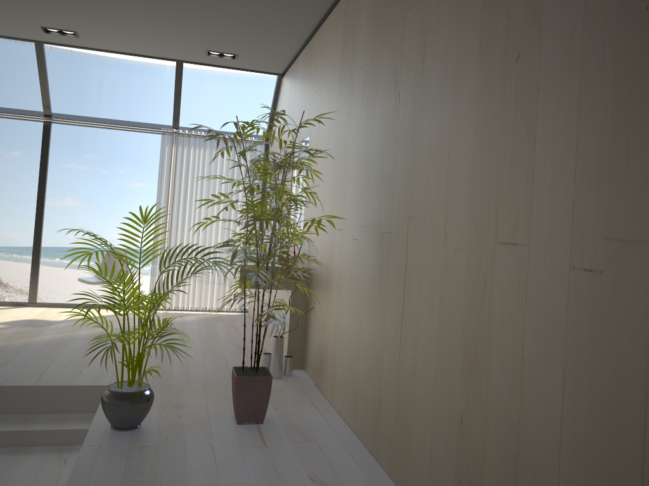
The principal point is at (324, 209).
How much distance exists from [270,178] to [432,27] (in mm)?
1174

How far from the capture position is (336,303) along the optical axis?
3.53m

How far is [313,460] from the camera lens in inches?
103

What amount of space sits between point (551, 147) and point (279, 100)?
5028mm

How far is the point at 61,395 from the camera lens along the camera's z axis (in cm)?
348

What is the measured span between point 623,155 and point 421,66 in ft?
4.37

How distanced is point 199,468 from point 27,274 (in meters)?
14.7

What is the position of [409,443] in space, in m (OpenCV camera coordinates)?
(0.35, 0.98, 2.34)

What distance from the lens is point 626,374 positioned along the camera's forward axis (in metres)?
1.26

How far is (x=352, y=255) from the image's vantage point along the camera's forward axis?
3.30m

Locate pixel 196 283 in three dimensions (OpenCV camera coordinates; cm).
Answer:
(-148, 85, 647)

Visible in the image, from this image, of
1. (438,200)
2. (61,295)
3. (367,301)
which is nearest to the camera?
(438,200)

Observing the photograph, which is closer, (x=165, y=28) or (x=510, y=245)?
(x=510, y=245)

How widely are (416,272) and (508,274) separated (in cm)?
69

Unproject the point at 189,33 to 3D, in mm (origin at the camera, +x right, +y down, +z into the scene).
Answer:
(-1217, -1588, 5068)

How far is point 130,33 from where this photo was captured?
203 inches

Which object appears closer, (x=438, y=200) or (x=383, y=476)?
(x=438, y=200)

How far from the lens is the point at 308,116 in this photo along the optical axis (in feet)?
15.7

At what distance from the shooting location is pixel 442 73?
7.56 feet

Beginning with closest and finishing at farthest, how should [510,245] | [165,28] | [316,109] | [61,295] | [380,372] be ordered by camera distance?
1. [510,245]
2. [380,372]
3. [316,109]
4. [165,28]
5. [61,295]

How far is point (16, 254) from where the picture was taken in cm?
1502

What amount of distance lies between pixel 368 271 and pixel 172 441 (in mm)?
1290

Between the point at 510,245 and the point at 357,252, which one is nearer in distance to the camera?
the point at 510,245
